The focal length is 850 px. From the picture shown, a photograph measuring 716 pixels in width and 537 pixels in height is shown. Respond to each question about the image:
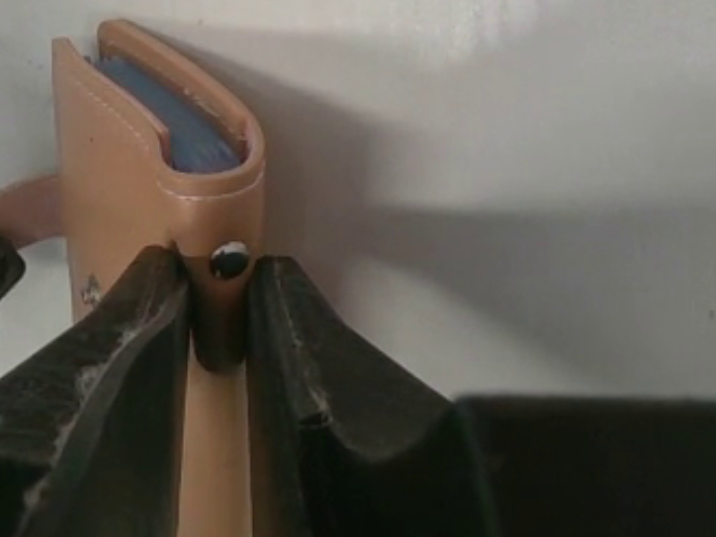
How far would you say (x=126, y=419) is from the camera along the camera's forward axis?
75 mm

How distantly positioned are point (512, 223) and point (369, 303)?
3.6 centimetres

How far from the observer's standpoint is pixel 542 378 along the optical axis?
0.503ft

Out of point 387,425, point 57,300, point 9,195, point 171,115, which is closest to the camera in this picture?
point 387,425

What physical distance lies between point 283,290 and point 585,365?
2.24 inches

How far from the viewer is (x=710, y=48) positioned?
115 mm

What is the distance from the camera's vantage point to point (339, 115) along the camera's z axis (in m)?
0.151

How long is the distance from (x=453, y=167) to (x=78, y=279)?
0.098 m

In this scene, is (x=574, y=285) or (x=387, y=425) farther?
(x=574, y=285)

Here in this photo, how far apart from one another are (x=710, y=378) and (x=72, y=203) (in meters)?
0.128

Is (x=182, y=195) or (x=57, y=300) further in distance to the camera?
(x=57, y=300)

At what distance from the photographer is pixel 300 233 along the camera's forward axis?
0.168 m

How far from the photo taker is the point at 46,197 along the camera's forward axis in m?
0.197

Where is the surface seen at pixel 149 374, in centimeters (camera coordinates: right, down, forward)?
(-2.2, 1.1, 9.0)

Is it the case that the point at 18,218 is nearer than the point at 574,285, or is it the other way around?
the point at 574,285

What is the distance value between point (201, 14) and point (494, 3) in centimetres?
6.0

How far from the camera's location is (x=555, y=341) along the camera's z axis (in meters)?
0.149

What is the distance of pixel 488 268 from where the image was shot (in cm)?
14.9

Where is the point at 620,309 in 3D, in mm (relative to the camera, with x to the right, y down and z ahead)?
(40, 6, 140)

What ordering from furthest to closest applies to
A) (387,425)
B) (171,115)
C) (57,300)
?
(57,300) → (171,115) → (387,425)

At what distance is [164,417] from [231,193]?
4.3cm

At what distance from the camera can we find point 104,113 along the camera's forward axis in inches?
5.86

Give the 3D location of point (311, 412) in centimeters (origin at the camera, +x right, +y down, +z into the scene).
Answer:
(-0.4, 1.3, 7.8)
